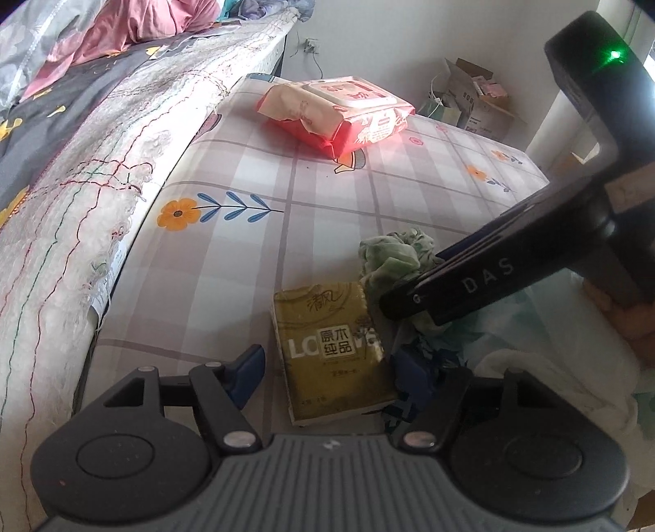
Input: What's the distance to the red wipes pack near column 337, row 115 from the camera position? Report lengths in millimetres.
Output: I'd say 277 millimetres.
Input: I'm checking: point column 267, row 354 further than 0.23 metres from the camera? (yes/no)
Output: no
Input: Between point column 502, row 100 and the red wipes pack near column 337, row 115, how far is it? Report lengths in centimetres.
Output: 158.6 centimetres or so.
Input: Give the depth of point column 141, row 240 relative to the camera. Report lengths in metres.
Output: Close to 0.193 metres.
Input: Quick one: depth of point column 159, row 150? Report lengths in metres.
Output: Roughly 0.187 metres from the viewpoint.
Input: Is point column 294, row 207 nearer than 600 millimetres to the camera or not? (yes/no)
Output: yes
